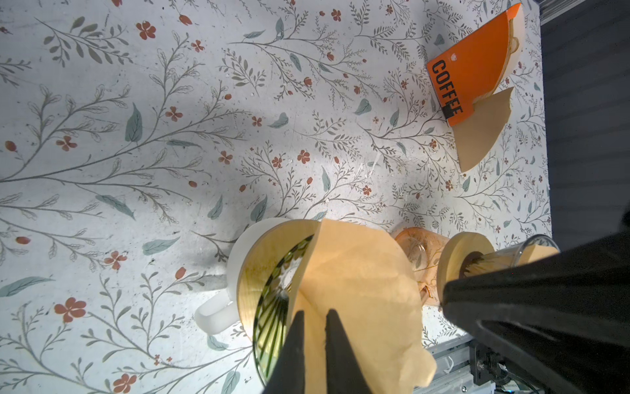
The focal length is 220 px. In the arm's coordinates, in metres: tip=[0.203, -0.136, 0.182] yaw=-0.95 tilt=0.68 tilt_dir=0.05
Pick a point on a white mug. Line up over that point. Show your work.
White mug: at (217, 312)
Where the gripper would land: (272, 281)
Error right in the image ≈ -0.035 m
Error up in the image ≈ -0.028 m
Image right, in the arm's axes = (cos(yaw), sin(yaw)) = (cos(-0.95), sin(-0.95)) = (0.582, -0.813)
Image up, in the arm's axes = (-sin(yaw), cos(yaw)) = (0.813, 0.582)
Move = error right · image right + error up · image up = -0.035 · (0.582, -0.813) + (-0.028) · (0.813, 0.582) = (-0.043, 0.012) m
New position = tip + move = (0.203, -0.136) + (-0.043, 0.012) = (0.160, -0.124) m
Length of the move = √((-0.043)² + 0.012²) = 0.045 m
Lined up to begin with (within 0.02 m)? 0.045 ≥ 0.02, so no
